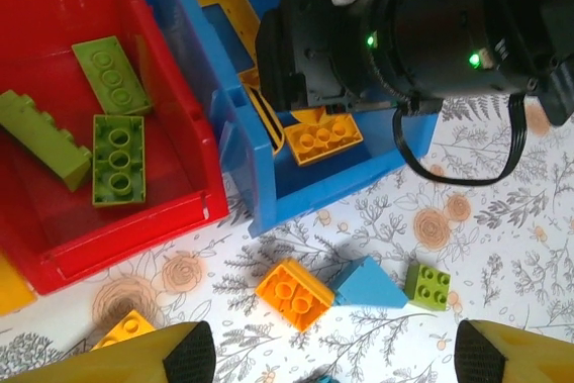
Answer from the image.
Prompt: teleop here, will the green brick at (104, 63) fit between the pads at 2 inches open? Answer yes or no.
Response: yes

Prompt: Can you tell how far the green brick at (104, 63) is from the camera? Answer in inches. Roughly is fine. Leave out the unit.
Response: 11

